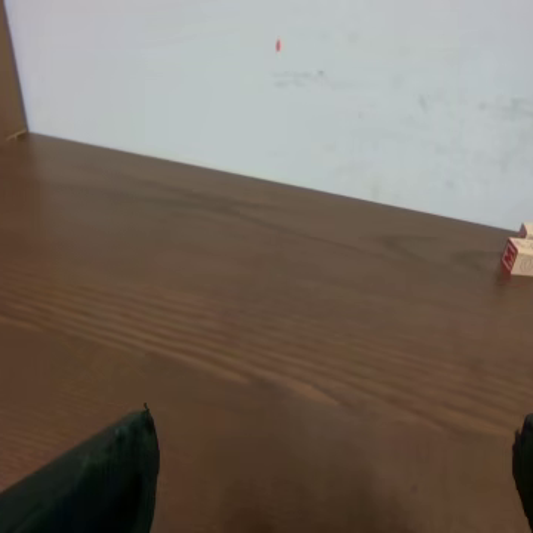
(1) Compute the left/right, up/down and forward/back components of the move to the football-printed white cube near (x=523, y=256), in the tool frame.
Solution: 18.9 centimetres to the right, 13.5 centimetres down, 37.6 centimetres forward
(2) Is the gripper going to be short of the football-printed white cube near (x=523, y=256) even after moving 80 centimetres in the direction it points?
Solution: No
